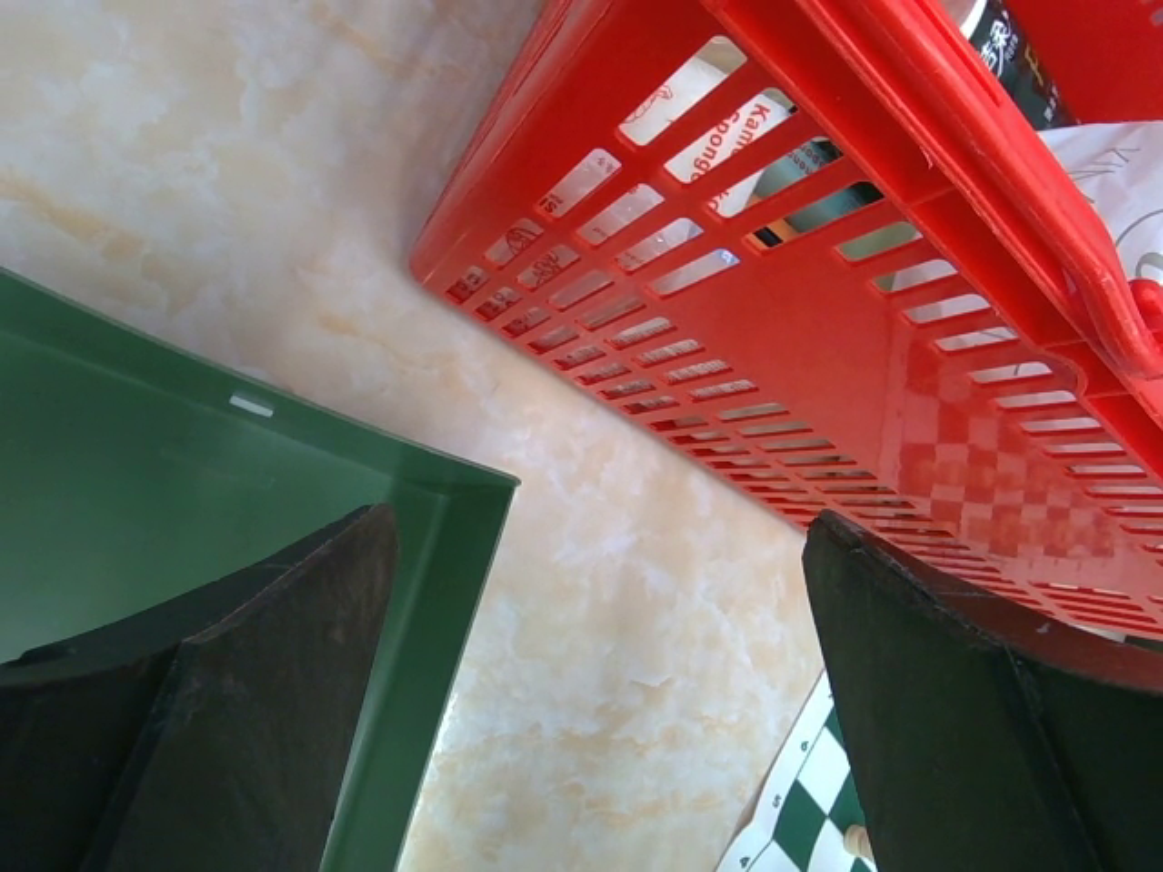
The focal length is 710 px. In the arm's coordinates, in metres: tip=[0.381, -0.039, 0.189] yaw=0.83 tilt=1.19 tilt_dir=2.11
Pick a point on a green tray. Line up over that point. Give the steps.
Green tray: pixel (159, 471)
Going straight down, the gripper lands at: (352, 562)
Gap right in the picture ≈ -0.073 m
Gap up in the picture ≈ 0.029 m
Picture right, in the arm's axes = (cos(yaw), sin(yaw)) = (cos(0.83), sin(0.83)) = (0.675, 0.738)
Picture up, in the arm's axes = (-sin(yaw), cos(yaw)) = (-0.738, 0.675)
Move = gap right · picture right + gap up · picture up = -0.073 · (0.675, 0.738) + 0.029 · (-0.738, 0.675) = (-0.071, -0.034) m
Target = tip + move = (0.381, -0.039) + (-0.071, -0.034) = (0.310, -0.073) m
Length of the move = √((-0.071)² + (-0.034)²) = 0.079 m
Already lined up (within 0.02 m)? 0.079 ≥ 0.02, so no
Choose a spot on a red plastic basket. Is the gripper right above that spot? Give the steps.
Red plastic basket: pixel (802, 380)
Going straight down, the gripper lands at: (352, 562)
Gap right in the picture ≈ 0.113 m
Gap up in the picture ≈ 0.061 m
Picture right, in the arm's axes = (cos(yaw), sin(yaw)) = (cos(0.83), sin(0.83)) = (0.675, 0.738)
Picture up, in the arm's axes = (-sin(yaw), cos(yaw)) = (-0.738, 0.675)
Move = gap right · picture right + gap up · picture up = 0.113 · (0.675, 0.738) + 0.061 · (-0.738, 0.675) = (0.031, 0.125) m
Target = tip + move = (0.381, -0.039) + (0.031, 0.125) = (0.412, 0.086) m
Length of the move = √(0.031² + 0.125²) = 0.129 m
Lined up (within 0.02 m)? 0.129 ≥ 0.02, so no
